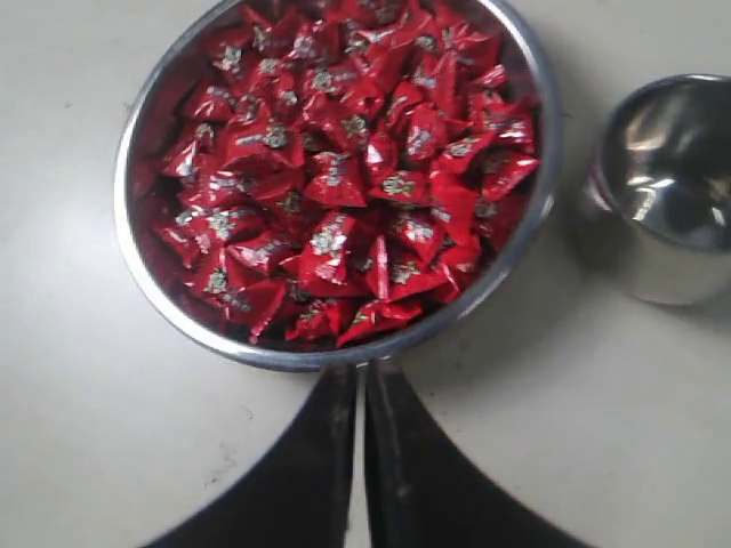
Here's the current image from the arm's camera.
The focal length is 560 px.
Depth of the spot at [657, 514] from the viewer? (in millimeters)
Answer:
around 228 millimeters
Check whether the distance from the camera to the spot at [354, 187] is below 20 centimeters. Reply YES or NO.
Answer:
NO
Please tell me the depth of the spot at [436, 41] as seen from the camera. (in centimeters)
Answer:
around 30.9 centimeters
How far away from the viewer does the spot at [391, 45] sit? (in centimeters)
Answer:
around 30.1 centimeters
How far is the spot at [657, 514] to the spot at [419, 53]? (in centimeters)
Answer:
around 24.1 centimeters
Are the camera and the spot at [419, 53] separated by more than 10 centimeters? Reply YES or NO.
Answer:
YES
